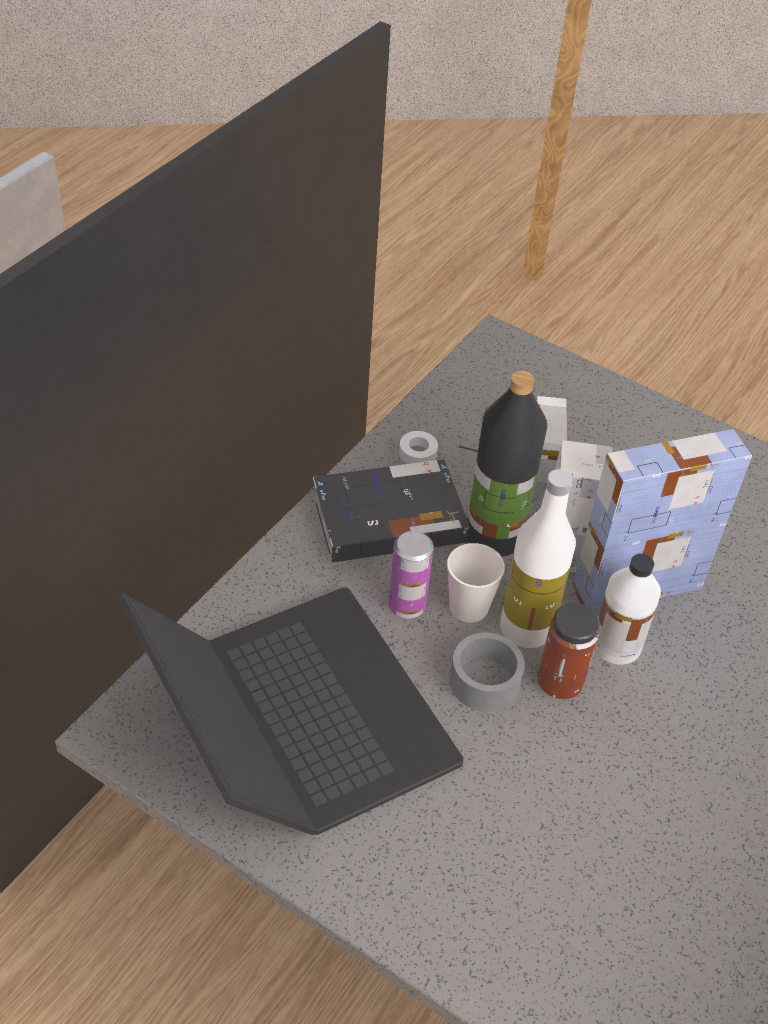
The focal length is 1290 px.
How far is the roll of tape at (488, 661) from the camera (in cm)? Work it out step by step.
True size ≈ 10.5 cm
Edge pixels: (477, 710), (495, 634)
Size in pixels = √((495 − 477)² + (710 − 634)²) = 78 px
Distance from the camera = focal length × true size ÷ size in pixels = 1290 × 10.5 ÷ 78 = 173.7 cm
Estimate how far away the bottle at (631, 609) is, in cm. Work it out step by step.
True size ≈ 6.7 cm
Edge pixels: (603, 600), (652, 616)
Size in pixels = √((652 − 603)² + (616 − 600)²) = 52 px
Distance from the camera = focal length × true size ÷ size in pixels = 1290 × 6.7 ÷ 52 = 166.2 cm
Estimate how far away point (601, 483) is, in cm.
169.2
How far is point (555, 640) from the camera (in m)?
1.648
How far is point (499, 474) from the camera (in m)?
1.767
